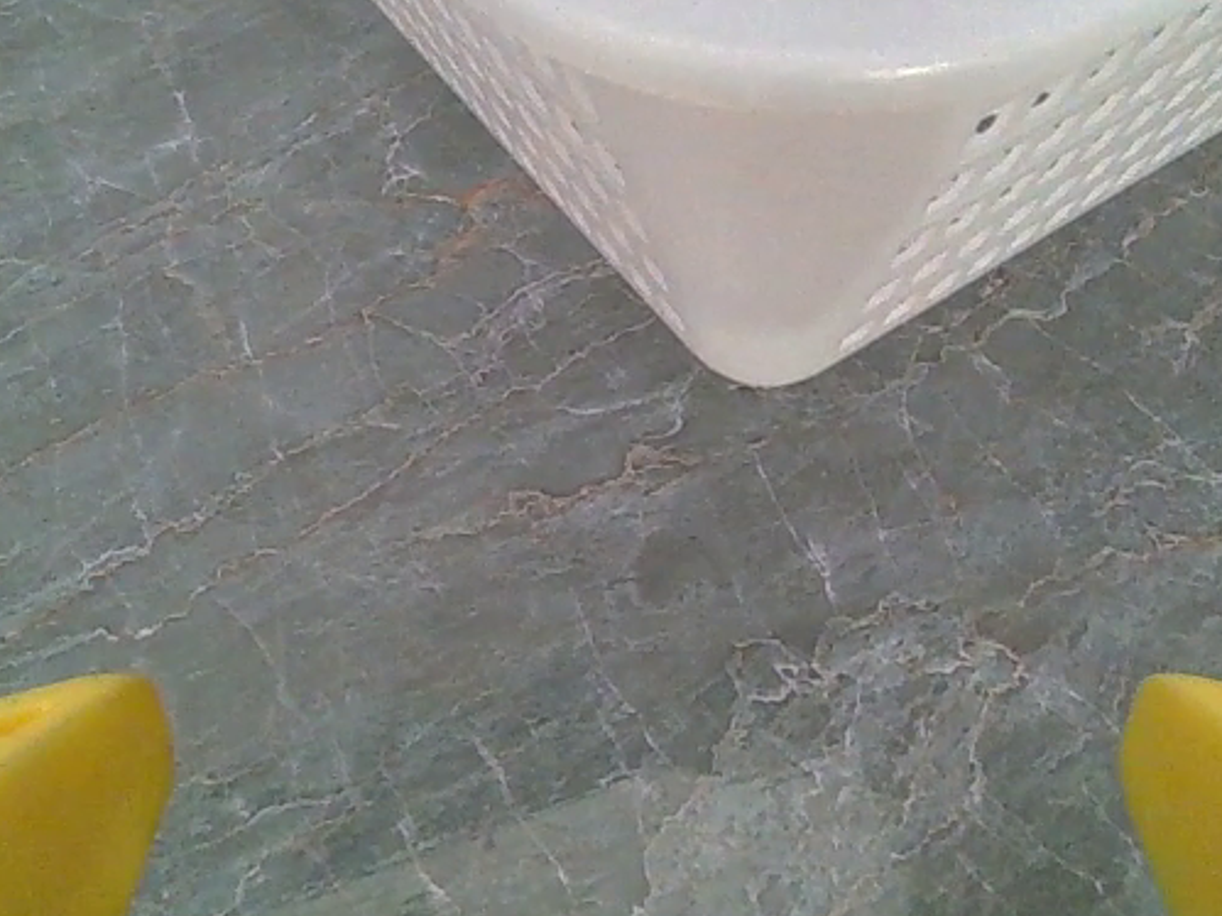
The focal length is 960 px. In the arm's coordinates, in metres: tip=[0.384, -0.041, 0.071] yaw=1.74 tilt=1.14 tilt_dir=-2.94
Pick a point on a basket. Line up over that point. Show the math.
Basket: pixel (816, 40)
Where the gripper would land: (674, 853)
Gap right in the image ≈ 0.017 m
Gap up in the image ≈ 0.039 m
Image right, in the arm's axes = (cos(yaw), sin(yaw)) = (cos(1.74), sin(1.74)) = (-0.168, 0.986)
Image up, in the arm's axes = (-sin(yaw), cos(yaw)) = (-0.986, -0.168)
Move = gap right × image right + gap up × image up = 0.017 × (-0.168, 0.986) + 0.039 × (-0.986, -0.168) = (-0.041, 0.010) m
Target = tip + move = (0.384, -0.041) + (-0.041, 0.010) = (0.343, -0.031) m
Distance to move = √((-0.041)² + 0.010²) = 0.042 m
Lined up to begin with (within 0.02 m)? 0.042 ≥ 0.02, so no
